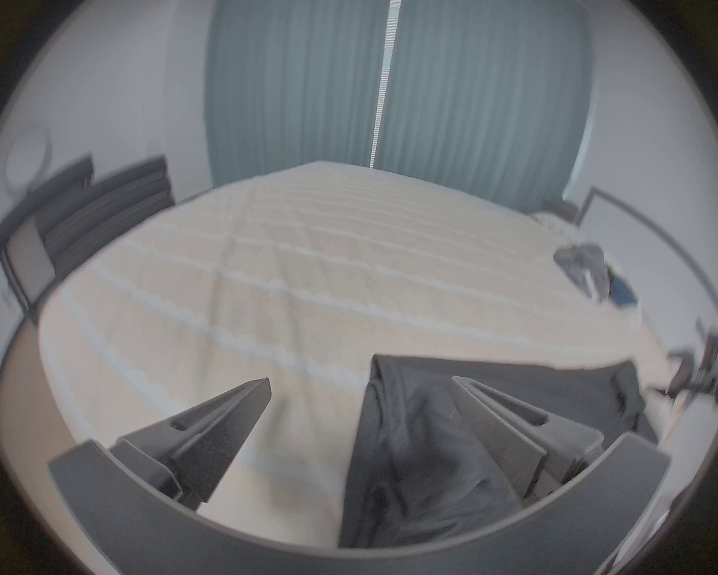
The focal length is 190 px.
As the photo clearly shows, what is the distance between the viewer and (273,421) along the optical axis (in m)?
0.112

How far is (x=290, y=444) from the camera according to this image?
10.3 cm

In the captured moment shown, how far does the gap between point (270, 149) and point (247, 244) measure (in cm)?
170.5

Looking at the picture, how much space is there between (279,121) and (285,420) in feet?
6.313

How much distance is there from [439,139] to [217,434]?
1708 millimetres

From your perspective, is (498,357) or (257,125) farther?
(257,125)

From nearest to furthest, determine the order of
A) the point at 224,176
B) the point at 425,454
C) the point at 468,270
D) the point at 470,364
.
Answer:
the point at 425,454 < the point at 470,364 < the point at 468,270 < the point at 224,176

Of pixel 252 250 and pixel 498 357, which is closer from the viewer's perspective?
pixel 498 357

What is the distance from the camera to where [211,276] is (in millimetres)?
200

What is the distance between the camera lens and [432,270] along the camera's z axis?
28.6 cm

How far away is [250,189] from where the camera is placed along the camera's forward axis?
1.577 feet

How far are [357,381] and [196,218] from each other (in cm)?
43.2

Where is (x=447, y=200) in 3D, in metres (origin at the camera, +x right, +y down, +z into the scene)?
(0.359, -0.347, 0.691)

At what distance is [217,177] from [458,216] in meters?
2.310

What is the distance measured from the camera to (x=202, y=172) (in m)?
1.545

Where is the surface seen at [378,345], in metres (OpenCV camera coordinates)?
(0.019, 0.054, 0.176)

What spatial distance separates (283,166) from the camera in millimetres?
1466

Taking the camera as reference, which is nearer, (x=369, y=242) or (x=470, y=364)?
(x=470, y=364)

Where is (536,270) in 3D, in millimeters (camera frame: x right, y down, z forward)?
(442, -42, 372)

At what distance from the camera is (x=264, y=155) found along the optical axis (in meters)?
1.423

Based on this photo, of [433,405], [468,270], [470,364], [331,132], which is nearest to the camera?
[433,405]

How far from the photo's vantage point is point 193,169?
1.425 meters

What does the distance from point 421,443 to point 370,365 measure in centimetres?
7.4
